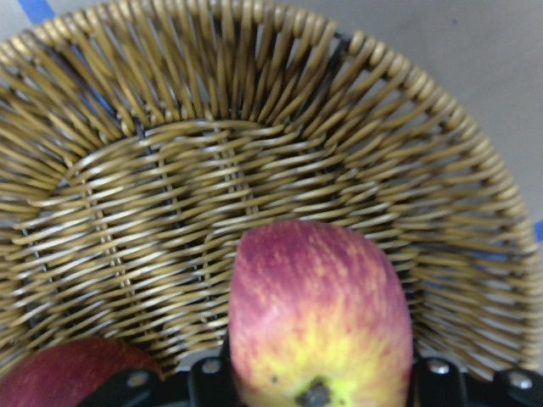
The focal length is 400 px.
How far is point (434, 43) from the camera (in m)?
0.16
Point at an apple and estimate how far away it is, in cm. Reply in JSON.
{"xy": [321, 335], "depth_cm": 10.2}
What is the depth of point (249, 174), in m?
0.17
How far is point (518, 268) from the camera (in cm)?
15.2
